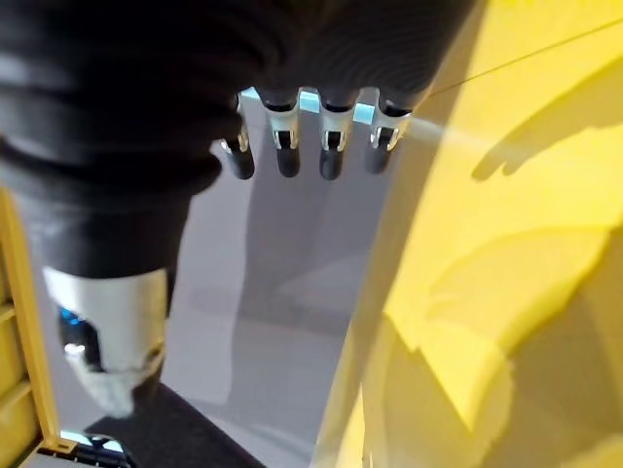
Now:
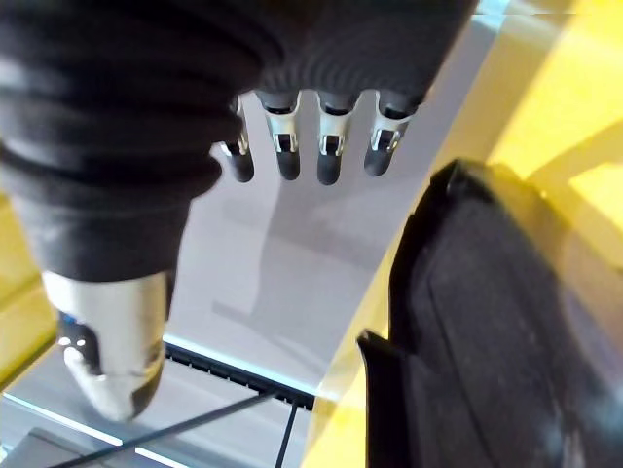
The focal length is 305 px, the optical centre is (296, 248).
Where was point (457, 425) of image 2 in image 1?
out of view
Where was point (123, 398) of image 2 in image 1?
on the gripper
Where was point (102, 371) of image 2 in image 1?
on the gripper
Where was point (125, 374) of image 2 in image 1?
on the gripper
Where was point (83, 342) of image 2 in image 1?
on the gripper
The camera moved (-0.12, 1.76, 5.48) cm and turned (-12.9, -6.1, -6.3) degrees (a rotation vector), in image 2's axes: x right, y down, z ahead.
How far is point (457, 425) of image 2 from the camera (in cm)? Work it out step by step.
Same point in image 1: out of view, so can't triangulate
Estimated depth: about 15.1 cm
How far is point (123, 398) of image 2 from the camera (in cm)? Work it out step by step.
Same point in image 1: it moves with the camera, so can't triangulate
Estimated depth: about 8.1 cm
